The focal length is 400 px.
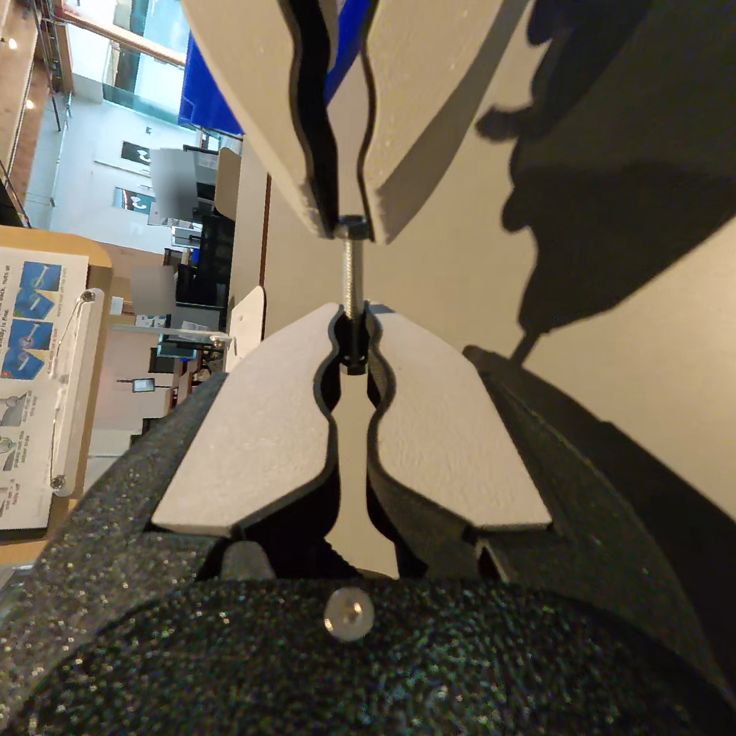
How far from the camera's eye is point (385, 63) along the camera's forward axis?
0.069 metres

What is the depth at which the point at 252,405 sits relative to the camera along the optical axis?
8.6cm

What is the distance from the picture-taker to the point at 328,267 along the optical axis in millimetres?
281

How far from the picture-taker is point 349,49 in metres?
0.271

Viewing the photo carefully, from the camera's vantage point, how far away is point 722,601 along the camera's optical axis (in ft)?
0.298

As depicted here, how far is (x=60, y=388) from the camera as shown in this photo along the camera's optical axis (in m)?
0.406

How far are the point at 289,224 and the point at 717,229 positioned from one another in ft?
1.075

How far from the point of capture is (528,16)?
0.144 metres

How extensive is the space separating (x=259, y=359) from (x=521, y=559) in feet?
0.229

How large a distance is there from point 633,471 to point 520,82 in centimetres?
14.0

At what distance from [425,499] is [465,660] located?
0.078 feet

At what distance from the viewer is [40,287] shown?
1.349ft

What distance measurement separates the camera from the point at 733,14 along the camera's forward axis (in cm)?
9.3

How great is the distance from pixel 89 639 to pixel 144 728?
16 millimetres

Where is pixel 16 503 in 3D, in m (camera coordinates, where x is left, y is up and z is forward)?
(0.341, -0.128, 0.386)

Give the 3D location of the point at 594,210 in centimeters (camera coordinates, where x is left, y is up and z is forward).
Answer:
(-6.7, 4.8, 11.9)

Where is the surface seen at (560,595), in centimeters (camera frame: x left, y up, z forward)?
(-2.7, -3.1, 6.0)
